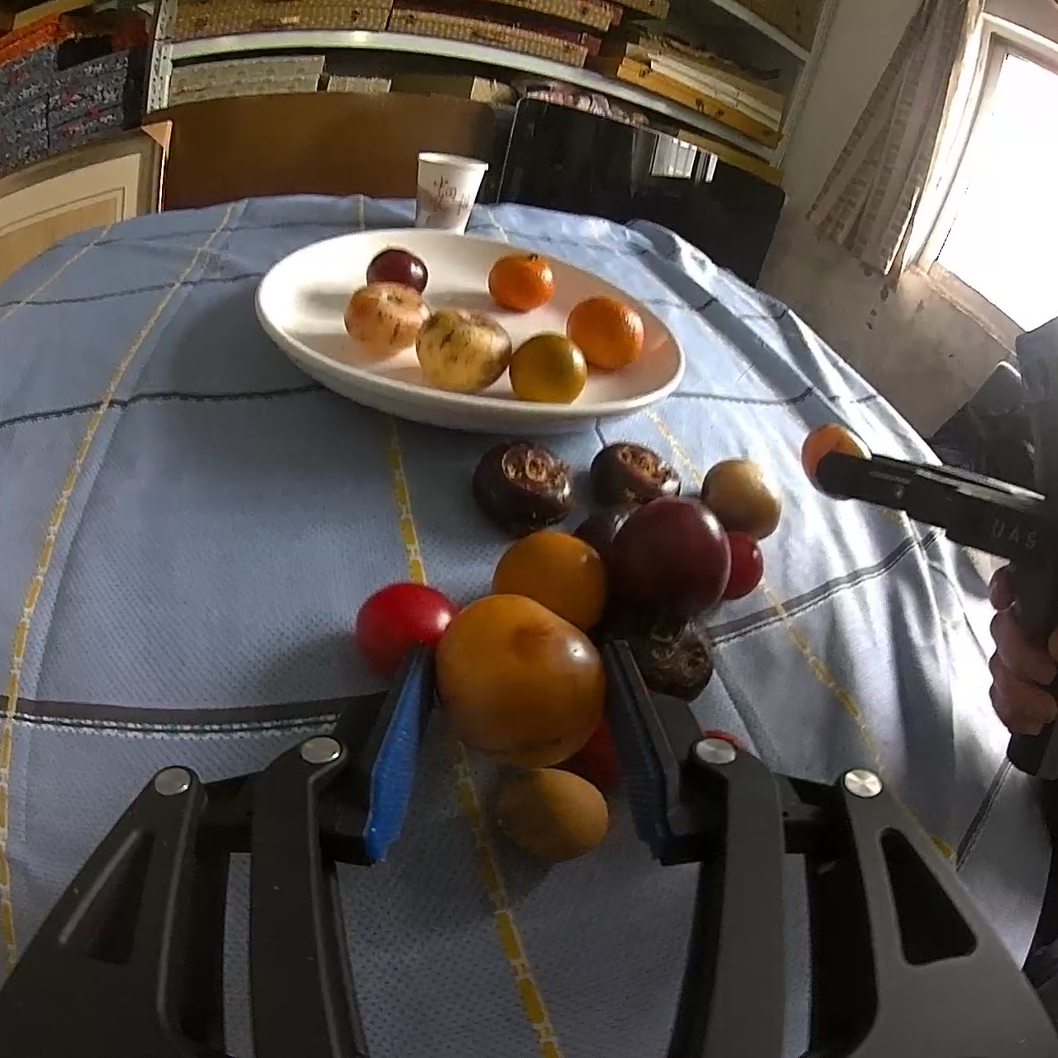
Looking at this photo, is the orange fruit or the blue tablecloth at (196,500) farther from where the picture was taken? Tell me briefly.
The blue tablecloth is further.
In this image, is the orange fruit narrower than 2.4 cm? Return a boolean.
False
